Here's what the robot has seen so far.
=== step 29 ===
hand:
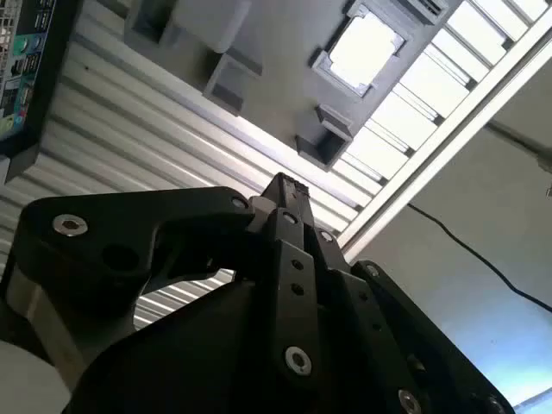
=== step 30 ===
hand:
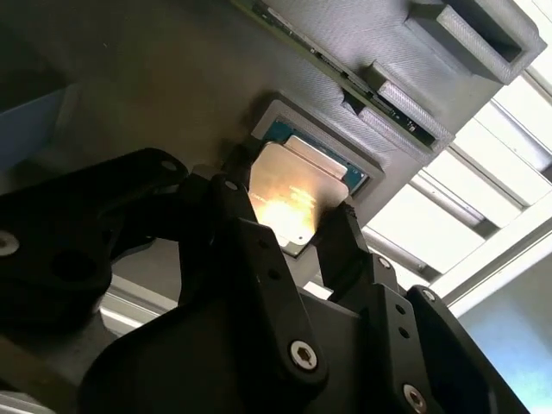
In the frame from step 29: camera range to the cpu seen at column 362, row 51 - 0.275 meters
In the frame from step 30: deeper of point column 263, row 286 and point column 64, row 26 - point column 64, row 26
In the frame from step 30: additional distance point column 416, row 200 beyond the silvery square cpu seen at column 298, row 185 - 0.029 meters
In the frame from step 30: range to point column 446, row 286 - 0.205 meters
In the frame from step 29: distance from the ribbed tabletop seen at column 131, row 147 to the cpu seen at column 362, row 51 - 0.233 meters
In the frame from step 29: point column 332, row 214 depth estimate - 0.384 meters
